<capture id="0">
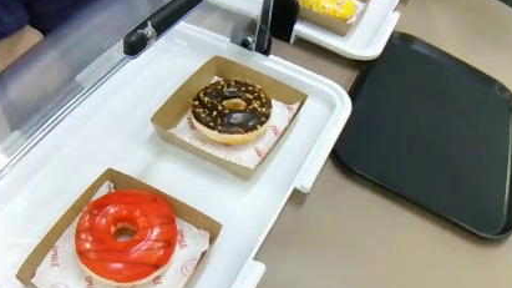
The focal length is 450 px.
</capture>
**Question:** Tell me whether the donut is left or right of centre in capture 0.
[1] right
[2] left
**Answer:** [2]

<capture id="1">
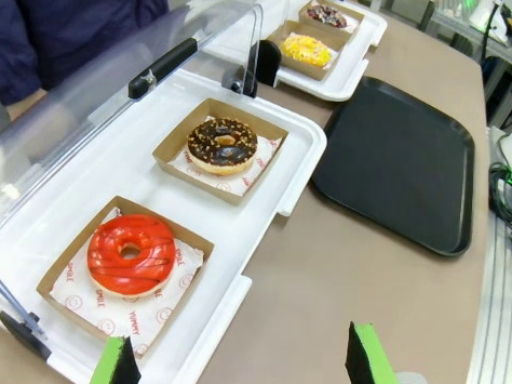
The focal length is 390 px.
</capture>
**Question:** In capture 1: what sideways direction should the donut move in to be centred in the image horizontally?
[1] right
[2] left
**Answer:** [1]

